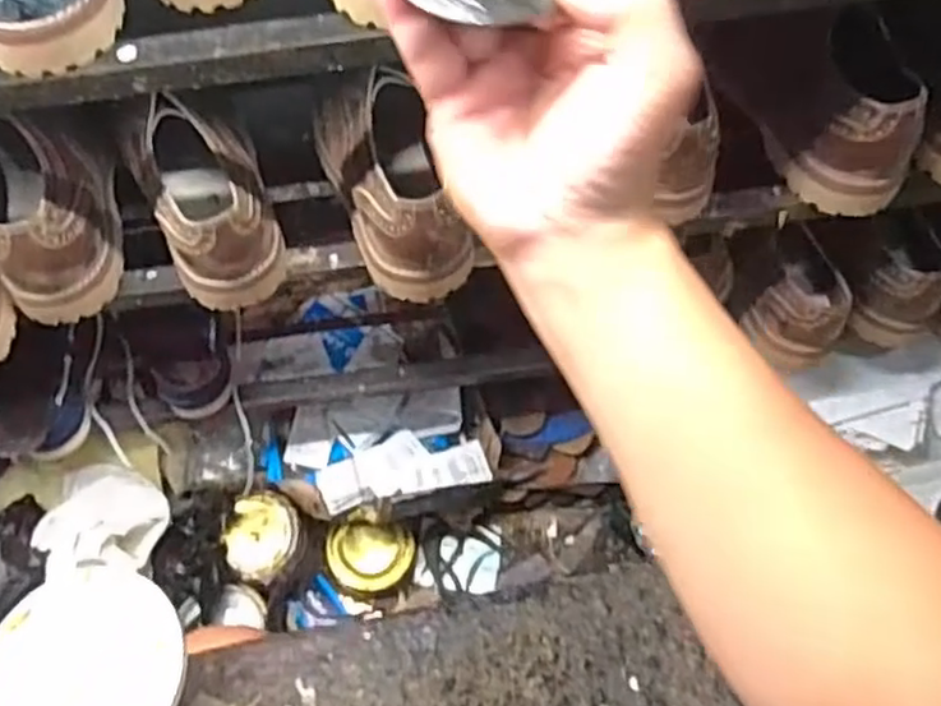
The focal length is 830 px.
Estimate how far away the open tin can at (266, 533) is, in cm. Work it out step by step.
Edges: (262, 491), (262, 588)
Physical size ≈ 11.8 cm
Apparent size = 588 − 491 = 97 px
Distance from the camera = focal length × physical size ÷ apparent size = 830 × 11.8 ÷ 97 = 101.0 cm
